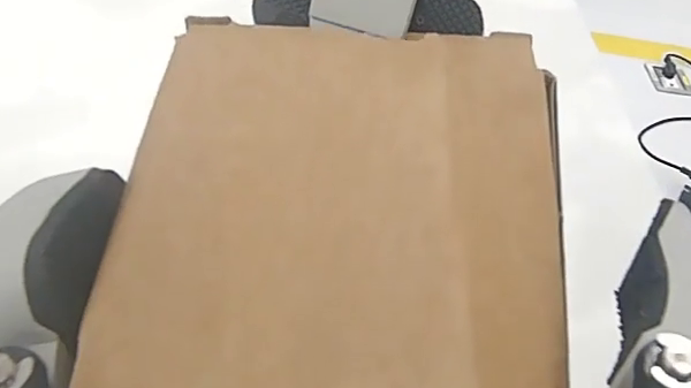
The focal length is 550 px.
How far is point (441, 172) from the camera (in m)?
0.106
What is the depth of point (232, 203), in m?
0.103
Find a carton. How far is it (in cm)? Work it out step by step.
Location: (339, 276)
Edge pixels: (106, 250), (563, 265)
Apparent size = sqrt((563 - 106)^2 + (265 - 250)^2) = 457 px
Actual size ≈ 8.1 cm
Distance from the camera = focal length * actual size / apparent size = 550 * 8.1 / 457 = 9.7 cm
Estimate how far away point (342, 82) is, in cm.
11.7
